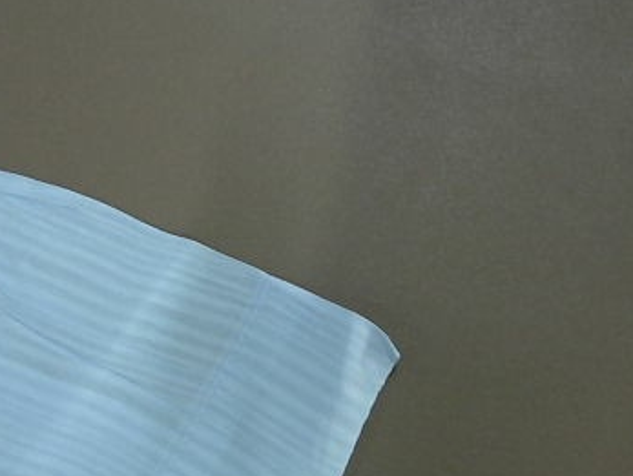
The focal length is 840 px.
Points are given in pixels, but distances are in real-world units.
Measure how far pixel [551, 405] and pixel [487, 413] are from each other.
That's roughly 1.9 centimeters.
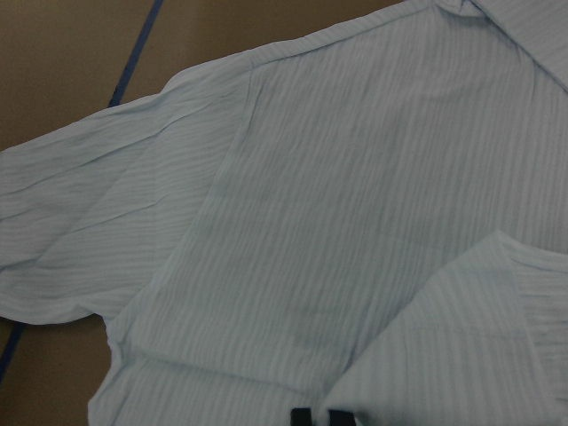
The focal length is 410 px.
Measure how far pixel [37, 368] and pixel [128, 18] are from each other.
That's roughly 29.5 centimeters.
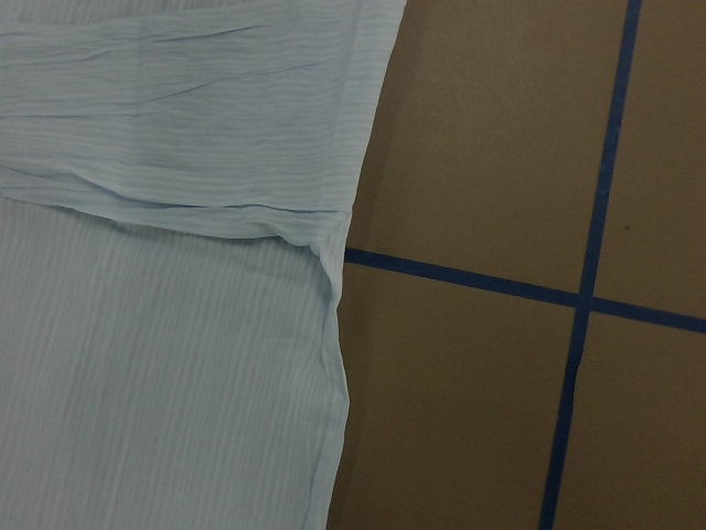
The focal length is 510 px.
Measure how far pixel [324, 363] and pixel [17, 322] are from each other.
That's roughly 19.8 centimeters.
